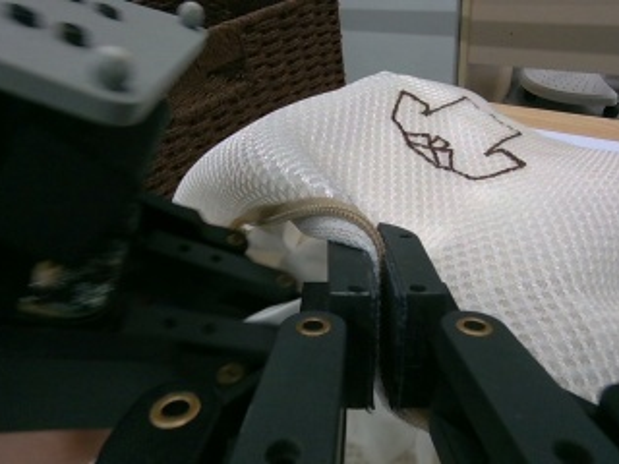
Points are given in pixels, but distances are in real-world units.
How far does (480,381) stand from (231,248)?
0.103 metres

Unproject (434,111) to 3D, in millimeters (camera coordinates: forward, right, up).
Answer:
(181, 55, 53)

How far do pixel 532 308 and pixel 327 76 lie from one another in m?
0.382

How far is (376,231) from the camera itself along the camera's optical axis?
0.353ft

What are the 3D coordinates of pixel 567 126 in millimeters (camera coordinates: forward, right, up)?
(369, 236, 96)

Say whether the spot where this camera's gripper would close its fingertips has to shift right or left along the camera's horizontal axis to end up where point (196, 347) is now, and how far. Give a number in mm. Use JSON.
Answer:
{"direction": "left", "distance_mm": 41}

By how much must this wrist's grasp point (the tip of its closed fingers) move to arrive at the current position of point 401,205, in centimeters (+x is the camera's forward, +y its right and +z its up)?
(3.1, 1.6, 1.8)

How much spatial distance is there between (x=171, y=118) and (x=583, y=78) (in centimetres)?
168.6

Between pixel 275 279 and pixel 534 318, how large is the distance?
0.076 metres

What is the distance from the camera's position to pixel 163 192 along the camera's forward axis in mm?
331

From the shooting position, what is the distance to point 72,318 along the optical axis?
0.094m

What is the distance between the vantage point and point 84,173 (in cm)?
8.4

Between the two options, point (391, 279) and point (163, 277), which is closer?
point (391, 279)

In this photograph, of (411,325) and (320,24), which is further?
(320,24)

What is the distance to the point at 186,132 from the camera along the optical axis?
332mm

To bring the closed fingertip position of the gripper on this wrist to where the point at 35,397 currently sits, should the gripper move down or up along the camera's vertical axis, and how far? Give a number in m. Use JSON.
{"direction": "down", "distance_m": 0.027}

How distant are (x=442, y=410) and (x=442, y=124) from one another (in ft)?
0.443

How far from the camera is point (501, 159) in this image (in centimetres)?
16.6

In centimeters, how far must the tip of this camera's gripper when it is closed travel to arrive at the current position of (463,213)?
4.6

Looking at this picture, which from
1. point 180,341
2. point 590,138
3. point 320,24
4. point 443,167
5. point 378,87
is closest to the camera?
point 180,341

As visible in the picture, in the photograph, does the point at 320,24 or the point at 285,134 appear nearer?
the point at 285,134

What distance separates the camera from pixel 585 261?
0.378ft

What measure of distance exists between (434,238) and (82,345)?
100 mm

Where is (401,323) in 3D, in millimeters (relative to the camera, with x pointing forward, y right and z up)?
(79, 18, -17)

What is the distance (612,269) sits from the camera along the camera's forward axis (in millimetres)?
118

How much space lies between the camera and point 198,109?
1.095 ft

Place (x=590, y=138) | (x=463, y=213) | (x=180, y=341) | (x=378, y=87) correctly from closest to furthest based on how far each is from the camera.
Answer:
(x=180, y=341), (x=463, y=213), (x=378, y=87), (x=590, y=138)
